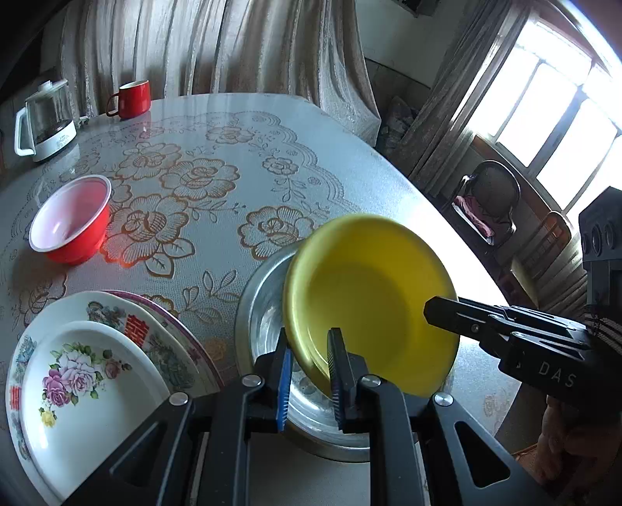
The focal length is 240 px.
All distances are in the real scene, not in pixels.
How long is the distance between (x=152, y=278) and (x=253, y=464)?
0.184m

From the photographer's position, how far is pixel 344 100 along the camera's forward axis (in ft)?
4.728

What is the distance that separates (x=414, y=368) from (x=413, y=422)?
85 millimetres

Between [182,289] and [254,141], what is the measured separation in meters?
0.314

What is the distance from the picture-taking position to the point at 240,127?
405mm

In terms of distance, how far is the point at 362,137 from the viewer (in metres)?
1.727

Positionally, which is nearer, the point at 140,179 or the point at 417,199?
the point at 140,179

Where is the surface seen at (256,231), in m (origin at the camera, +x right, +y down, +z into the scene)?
(-0.059, -0.045, 0.258)

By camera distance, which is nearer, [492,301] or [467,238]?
[492,301]

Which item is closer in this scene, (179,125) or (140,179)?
(140,179)

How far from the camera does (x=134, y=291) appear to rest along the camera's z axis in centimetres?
17.9

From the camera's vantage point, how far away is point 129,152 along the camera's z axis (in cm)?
28.8

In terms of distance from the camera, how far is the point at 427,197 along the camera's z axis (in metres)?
2.042

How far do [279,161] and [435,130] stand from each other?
6.879 ft

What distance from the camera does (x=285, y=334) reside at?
4.18 inches

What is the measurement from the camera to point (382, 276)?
0.531 ft

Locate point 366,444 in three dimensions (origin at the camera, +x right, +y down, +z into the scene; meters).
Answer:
(0.035, 0.106, 0.115)

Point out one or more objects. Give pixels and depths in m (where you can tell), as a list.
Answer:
- steel bowl [264, 295]: 0.160 m
- red mug [131, 99]
- glass kettle [44, 120]
